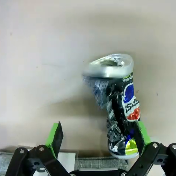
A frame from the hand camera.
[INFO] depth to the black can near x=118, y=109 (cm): 14.5
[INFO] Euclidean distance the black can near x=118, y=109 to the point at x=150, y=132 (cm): 11.4
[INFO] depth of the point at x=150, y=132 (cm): 20.8
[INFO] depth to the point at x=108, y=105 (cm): 14.7
